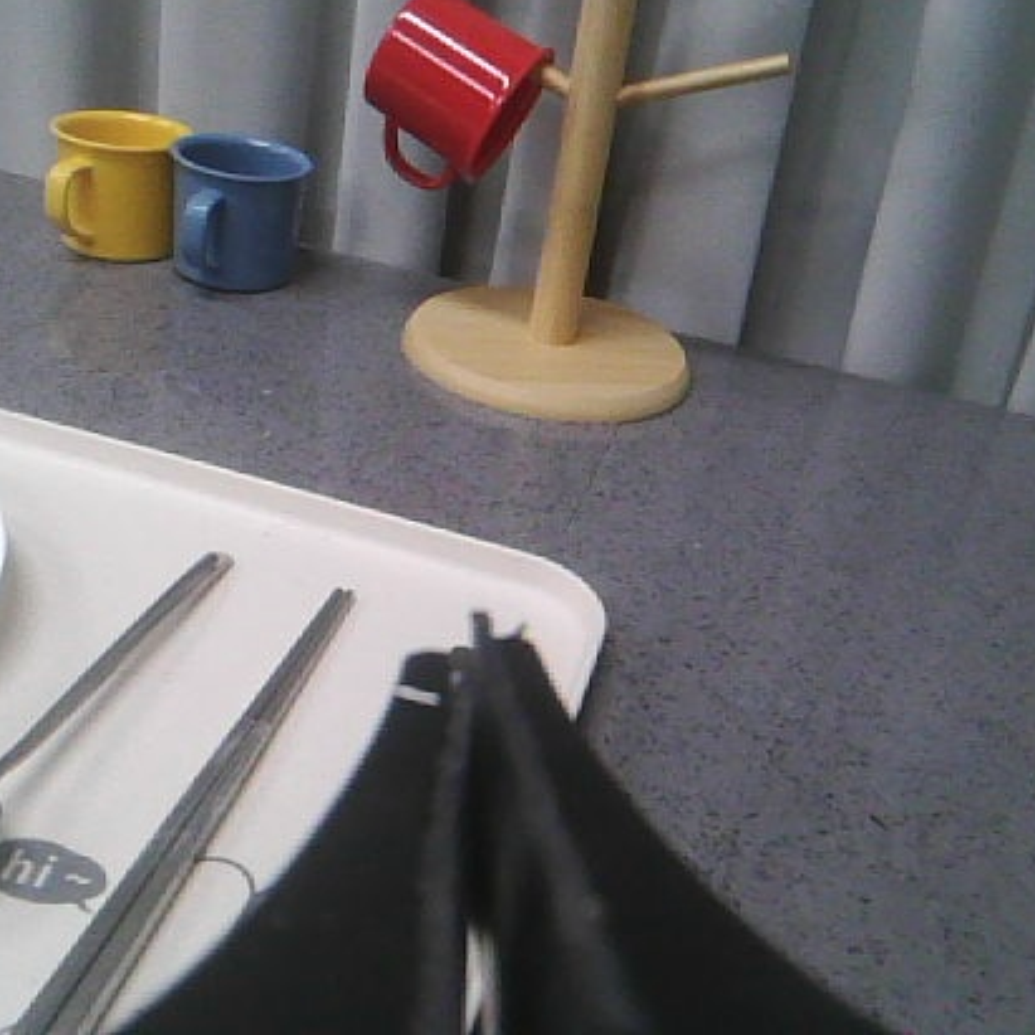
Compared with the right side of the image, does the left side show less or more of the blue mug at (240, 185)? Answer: more
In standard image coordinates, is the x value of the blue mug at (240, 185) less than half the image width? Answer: yes
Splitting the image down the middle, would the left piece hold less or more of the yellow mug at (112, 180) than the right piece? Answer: more
